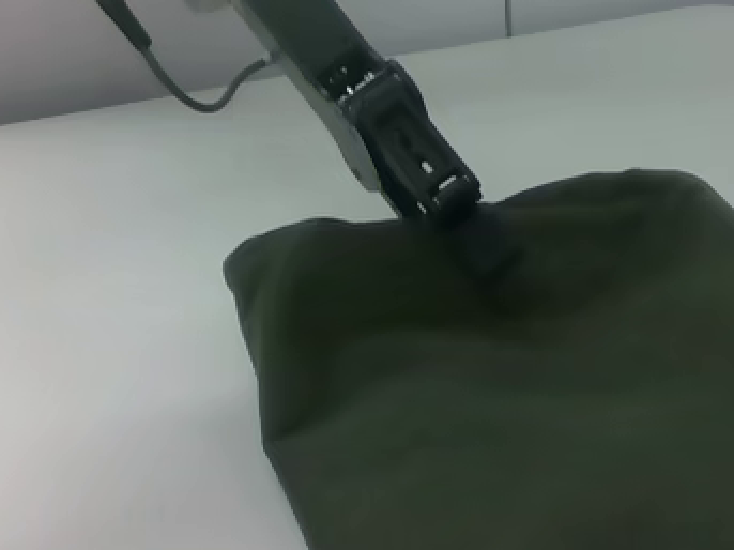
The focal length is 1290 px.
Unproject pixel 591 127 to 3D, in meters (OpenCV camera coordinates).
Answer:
(0.121, -0.079, 0.689)

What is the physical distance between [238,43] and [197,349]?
14.39 inches

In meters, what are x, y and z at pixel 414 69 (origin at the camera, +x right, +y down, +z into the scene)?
(0.030, -0.131, 0.817)

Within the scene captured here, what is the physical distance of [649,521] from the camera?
15.10 inches

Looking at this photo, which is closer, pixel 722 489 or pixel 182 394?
pixel 722 489

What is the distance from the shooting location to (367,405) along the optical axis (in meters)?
0.456

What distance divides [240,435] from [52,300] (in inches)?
5.94

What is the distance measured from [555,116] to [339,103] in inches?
10.12

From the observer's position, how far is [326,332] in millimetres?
500

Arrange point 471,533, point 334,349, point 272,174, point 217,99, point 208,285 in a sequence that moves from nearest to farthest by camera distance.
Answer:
point 471,533 < point 334,349 < point 208,285 < point 272,174 < point 217,99

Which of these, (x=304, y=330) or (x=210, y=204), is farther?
(x=210, y=204)

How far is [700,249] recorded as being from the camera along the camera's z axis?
52.8 centimetres

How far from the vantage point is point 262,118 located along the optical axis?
30.08 inches

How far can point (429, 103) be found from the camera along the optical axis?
0.753m

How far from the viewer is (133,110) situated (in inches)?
31.56

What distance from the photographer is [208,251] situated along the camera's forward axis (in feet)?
1.976

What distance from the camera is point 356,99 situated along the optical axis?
1.588ft

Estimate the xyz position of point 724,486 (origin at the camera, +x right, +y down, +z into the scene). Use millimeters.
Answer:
(108, 64, 392)

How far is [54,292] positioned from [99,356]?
0.229 ft

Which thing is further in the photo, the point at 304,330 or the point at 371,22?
the point at 371,22

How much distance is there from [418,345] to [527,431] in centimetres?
7.1

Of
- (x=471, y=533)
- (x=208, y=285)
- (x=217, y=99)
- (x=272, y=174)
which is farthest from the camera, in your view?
(x=217, y=99)

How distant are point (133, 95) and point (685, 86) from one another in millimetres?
349
